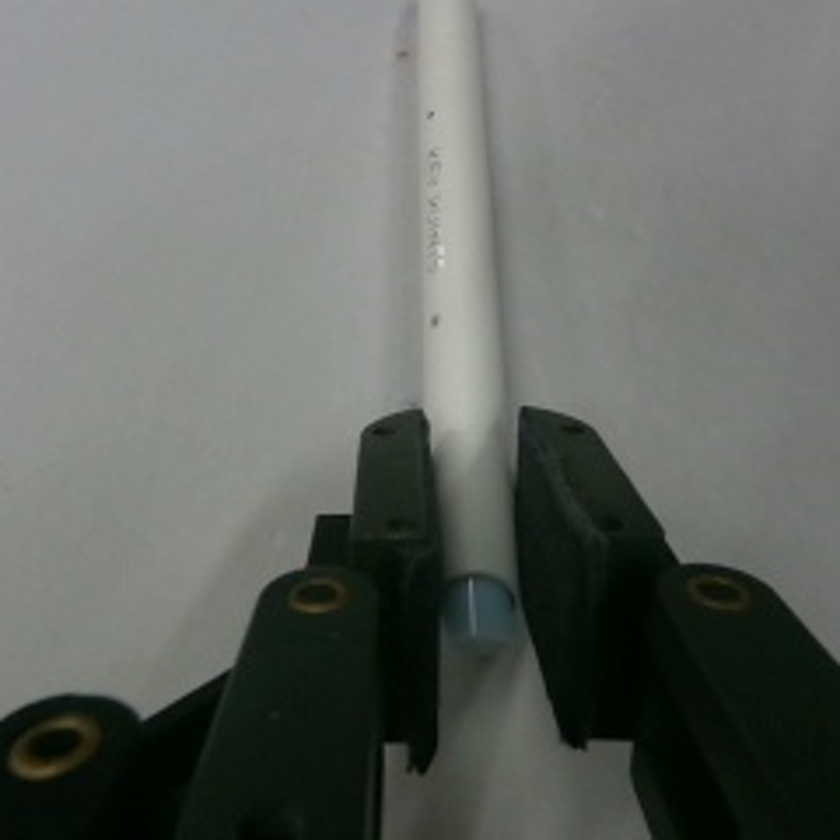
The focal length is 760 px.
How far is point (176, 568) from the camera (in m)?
0.12
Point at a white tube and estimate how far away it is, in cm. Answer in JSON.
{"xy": [463, 323], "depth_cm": 10.6}
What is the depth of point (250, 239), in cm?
14.6
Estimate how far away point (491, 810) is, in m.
0.10
